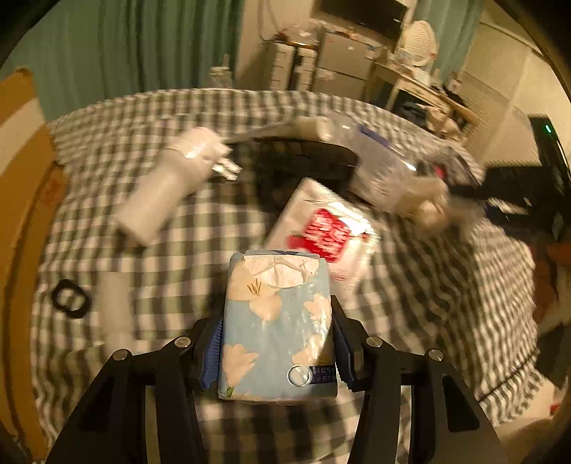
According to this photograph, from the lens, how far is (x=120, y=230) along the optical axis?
0.441ft

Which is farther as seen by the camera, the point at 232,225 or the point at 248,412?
the point at 232,225

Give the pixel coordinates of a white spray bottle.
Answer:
(168, 186)

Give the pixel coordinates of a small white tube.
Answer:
[114,307]

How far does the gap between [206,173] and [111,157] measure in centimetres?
12.2

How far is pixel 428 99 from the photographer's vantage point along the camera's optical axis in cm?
112.7

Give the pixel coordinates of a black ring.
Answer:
[70, 298]

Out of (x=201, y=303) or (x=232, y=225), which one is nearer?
(x=201, y=303)

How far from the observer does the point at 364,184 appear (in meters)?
0.173

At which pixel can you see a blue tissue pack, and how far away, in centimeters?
(277, 321), 9.1 centimeters

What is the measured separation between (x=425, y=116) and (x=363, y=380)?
1.631 meters

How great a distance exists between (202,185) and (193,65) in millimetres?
1824

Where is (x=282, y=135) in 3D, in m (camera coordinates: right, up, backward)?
(0.004, 0.080, -0.149)

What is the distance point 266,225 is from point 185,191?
0.206 ft

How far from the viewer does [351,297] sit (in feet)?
0.443

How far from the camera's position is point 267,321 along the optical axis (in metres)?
0.091

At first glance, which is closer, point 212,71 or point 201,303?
point 201,303

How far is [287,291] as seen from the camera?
99 mm

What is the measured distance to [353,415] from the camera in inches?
3.66

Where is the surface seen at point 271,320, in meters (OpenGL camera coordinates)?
(-0.002, -0.033, -0.092)

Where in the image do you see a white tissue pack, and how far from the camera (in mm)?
[328, 228], 137 mm

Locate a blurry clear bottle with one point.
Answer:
[385,171]

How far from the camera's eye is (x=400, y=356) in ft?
0.229
